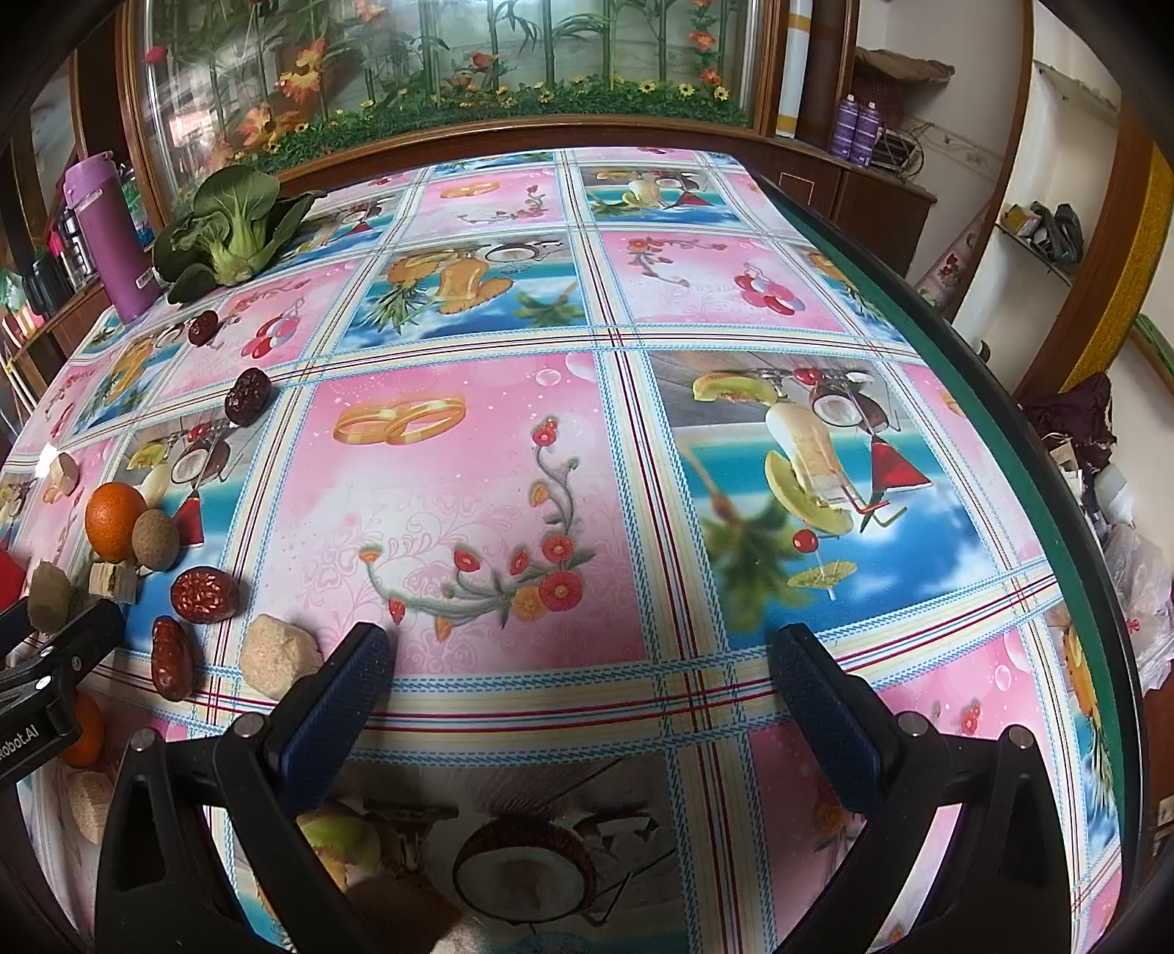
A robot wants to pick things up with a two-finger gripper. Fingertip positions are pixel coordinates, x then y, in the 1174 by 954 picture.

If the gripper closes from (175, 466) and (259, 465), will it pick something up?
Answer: No

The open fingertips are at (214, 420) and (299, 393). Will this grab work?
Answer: Yes

